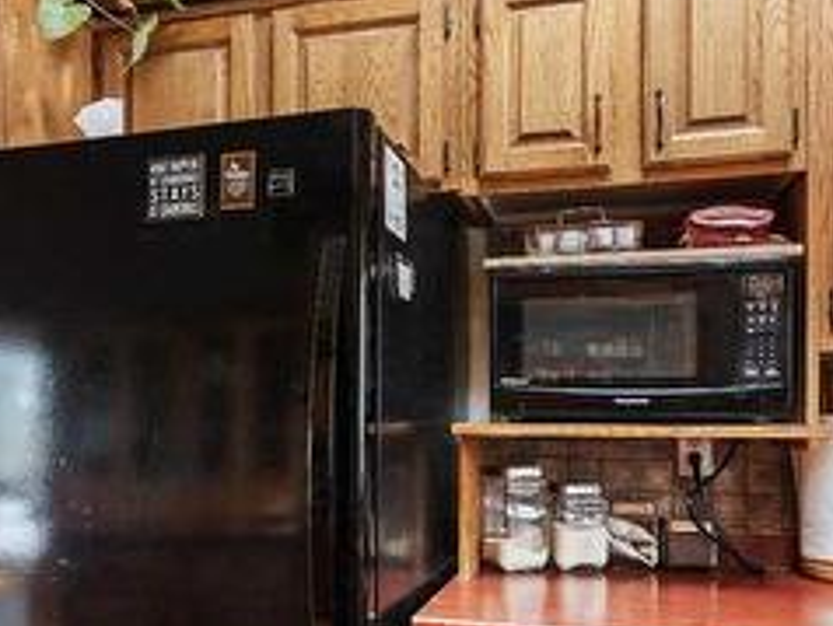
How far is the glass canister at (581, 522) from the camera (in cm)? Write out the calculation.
Opposite edges: (582, 481), (581, 572)
True size ≈ 19.3 cm
Apparent size = sqrt((582 - 581)^2 + (572 - 481)^2) = 91 px
Focal length ≈ 870 px
Distance = focal length * true size / apparent size = 870 * 19.3 / 91 = 184.5 cm
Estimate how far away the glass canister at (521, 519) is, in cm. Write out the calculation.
Opposite edges: (516, 465), (516, 573)
True size ≈ 23.0 cm
Apparent size = 573 - 465 = 108 px
Distance = focal length * true size / apparent size = 870 * 23.0 / 108 = 185.3 cm
